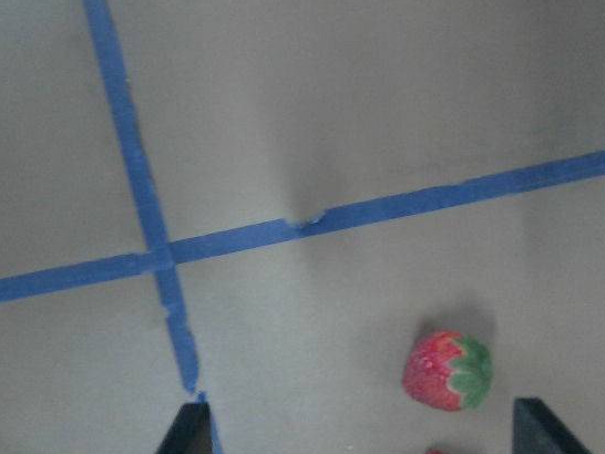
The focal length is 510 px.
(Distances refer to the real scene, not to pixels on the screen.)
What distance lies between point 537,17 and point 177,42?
13.9 cm

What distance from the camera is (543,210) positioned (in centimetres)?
21.0

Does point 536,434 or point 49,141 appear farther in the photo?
point 49,141

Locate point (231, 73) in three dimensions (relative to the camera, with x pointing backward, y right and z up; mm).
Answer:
(-202, -28, 60)

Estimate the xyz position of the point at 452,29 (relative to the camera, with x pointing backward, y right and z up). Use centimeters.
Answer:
(-19.7, 5.8, 7.6)

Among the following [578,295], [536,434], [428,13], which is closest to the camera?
[536,434]

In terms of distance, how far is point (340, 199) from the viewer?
21.1cm

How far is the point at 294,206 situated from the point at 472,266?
0.079 m

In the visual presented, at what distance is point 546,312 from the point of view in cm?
21.9

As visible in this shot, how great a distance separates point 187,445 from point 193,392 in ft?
0.359

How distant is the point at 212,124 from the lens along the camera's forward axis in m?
0.206

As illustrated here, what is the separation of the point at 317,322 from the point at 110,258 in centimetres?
9.1

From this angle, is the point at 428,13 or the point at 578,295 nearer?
the point at 428,13

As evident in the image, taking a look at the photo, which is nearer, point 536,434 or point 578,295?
point 536,434

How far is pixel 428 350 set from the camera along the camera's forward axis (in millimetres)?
200

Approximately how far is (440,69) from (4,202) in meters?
0.183

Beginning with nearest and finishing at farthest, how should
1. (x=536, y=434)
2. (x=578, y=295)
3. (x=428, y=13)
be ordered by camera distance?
(x=536, y=434) → (x=428, y=13) → (x=578, y=295)

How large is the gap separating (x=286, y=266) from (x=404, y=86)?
87 mm

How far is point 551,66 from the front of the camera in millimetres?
198

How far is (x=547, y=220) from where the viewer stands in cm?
21.0

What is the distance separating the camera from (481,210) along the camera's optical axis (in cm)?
21.0

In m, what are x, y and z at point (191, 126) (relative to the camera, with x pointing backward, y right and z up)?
(-0.206, -0.044, 0.040)

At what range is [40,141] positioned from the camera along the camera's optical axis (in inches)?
8.20
